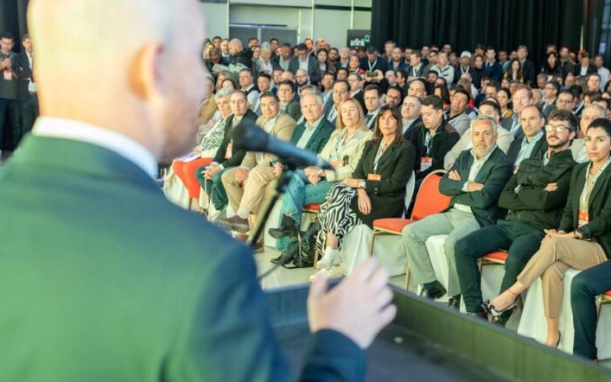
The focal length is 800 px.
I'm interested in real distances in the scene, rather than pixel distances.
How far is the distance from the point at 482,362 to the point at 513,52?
13516 mm

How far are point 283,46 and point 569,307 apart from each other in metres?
8.62

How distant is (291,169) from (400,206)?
397cm

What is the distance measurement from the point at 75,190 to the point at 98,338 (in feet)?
0.45

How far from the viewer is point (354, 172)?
5273 mm

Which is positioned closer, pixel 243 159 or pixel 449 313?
pixel 449 313

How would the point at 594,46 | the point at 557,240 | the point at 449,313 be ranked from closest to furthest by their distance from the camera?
the point at 449,313 → the point at 557,240 → the point at 594,46

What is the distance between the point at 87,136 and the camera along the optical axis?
2.46 ft

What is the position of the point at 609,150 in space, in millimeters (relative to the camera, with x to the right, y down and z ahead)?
(1511, -201, 3874)

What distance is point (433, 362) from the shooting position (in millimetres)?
1379

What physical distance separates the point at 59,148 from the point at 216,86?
8.44 meters

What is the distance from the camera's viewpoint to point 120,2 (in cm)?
73

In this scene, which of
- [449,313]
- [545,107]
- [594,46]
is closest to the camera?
[449,313]

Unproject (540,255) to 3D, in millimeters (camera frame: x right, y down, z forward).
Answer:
(1118, 306, 3717)

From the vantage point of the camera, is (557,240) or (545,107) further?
(545,107)

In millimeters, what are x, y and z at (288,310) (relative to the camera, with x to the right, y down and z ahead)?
(-34, 239, 1586)

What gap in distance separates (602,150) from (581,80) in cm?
778

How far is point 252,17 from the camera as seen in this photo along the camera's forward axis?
1502 centimetres

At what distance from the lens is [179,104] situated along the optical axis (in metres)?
0.77

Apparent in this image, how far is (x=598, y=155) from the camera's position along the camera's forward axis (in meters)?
3.87

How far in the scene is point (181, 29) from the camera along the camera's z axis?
76 centimetres

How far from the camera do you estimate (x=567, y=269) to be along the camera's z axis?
12.1 ft

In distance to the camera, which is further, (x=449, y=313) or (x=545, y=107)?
(x=545, y=107)
